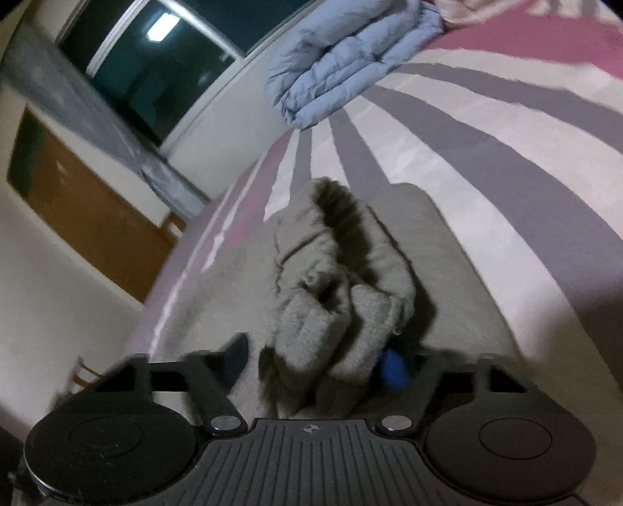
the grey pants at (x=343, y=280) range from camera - 5.1 inches
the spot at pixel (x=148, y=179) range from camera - 59.2 inches
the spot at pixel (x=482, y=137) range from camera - 7.9 inches
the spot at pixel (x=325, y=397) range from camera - 4.5 inches
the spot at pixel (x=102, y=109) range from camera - 47.5 inches
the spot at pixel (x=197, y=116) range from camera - 57.0 inches
